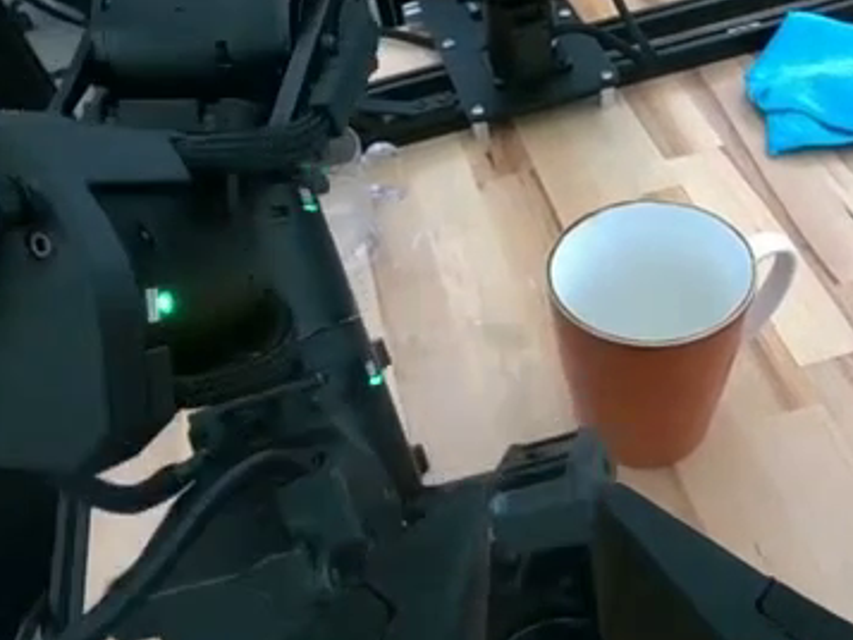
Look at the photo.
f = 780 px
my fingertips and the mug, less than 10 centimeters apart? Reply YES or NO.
NO
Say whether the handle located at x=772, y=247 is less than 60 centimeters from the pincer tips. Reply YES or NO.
YES
